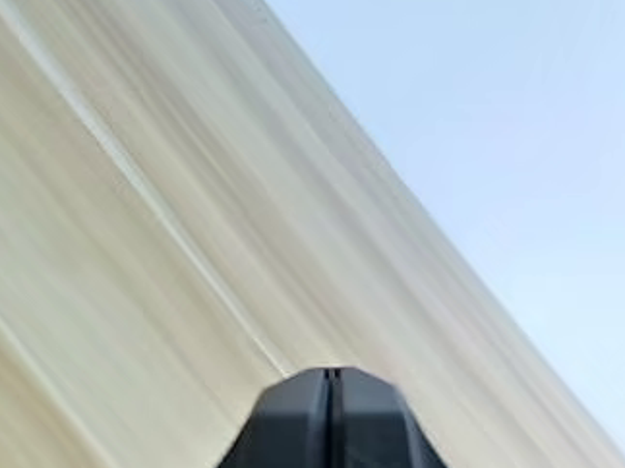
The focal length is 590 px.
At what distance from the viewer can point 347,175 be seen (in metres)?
0.597

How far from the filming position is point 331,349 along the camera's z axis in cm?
41.1

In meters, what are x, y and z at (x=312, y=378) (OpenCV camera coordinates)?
(0.000, 0.021, 0.083)

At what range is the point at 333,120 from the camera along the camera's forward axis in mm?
623

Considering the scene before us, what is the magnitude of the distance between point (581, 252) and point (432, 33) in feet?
0.855

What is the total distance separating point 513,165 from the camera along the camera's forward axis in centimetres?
61.6

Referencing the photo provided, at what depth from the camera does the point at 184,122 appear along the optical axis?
476 mm

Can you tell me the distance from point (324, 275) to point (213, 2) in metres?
0.285

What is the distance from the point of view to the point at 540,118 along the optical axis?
0.600m

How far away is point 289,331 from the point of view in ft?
1.251

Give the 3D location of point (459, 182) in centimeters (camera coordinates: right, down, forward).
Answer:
(15.1, -5.0, 63.3)

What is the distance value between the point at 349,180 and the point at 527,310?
240mm

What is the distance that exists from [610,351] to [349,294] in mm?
310

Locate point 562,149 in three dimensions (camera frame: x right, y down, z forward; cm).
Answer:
(23.8, -7.7, 60.0)

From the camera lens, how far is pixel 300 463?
0.066 m

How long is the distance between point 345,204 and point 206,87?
0.161m

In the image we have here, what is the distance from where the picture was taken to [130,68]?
0.451 metres

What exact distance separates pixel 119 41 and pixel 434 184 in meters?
0.336
